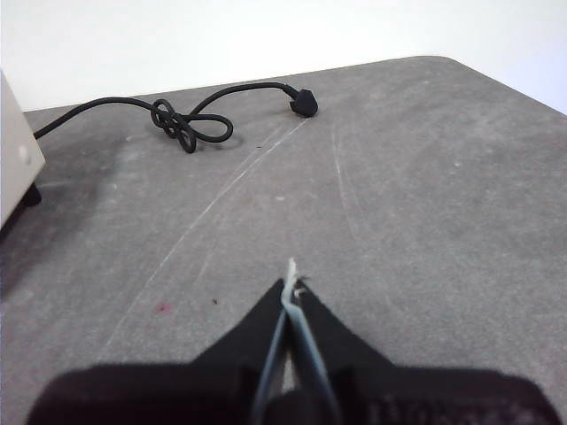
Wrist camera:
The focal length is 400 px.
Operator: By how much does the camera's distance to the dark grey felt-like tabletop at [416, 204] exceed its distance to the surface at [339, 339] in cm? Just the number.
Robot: 27
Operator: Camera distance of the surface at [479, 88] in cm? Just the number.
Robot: 59
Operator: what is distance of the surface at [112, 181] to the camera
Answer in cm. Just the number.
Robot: 45
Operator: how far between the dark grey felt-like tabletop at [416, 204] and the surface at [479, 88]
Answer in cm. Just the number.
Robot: 33
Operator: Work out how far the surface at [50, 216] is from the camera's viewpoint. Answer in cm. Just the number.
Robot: 39
